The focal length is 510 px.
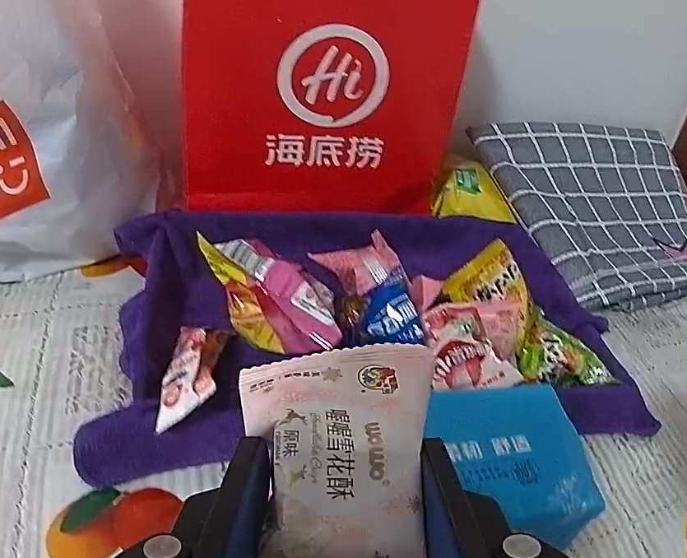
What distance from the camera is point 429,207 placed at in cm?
46.6

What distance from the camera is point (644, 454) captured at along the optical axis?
308 mm

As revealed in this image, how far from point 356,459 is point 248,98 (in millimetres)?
315

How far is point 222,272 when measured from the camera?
30.9 cm

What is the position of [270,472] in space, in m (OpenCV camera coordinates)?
(-0.017, 0.043, 0.107)

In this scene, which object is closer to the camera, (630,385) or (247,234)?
(630,385)

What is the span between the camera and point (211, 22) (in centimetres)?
31.0

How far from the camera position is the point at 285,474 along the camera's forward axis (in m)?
0.104

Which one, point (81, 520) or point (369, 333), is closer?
point (81, 520)

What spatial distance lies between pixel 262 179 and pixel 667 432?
1.268 ft

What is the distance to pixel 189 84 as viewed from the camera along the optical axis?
337mm

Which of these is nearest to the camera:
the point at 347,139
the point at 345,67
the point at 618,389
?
the point at 618,389

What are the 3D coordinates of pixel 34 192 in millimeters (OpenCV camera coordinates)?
(-219, -66, 309)

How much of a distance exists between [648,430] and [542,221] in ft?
0.698

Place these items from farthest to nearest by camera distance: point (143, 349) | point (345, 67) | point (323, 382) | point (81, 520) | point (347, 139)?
point (347, 139)
point (345, 67)
point (143, 349)
point (81, 520)
point (323, 382)

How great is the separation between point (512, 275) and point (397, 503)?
290 mm

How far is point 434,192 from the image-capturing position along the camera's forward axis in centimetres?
47.6

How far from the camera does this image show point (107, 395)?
0.287 m

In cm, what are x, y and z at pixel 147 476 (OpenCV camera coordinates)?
(-10.9, 10.8, 25.0)

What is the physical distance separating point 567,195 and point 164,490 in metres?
0.467

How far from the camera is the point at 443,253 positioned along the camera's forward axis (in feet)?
1.479

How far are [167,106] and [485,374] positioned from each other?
36.2 cm
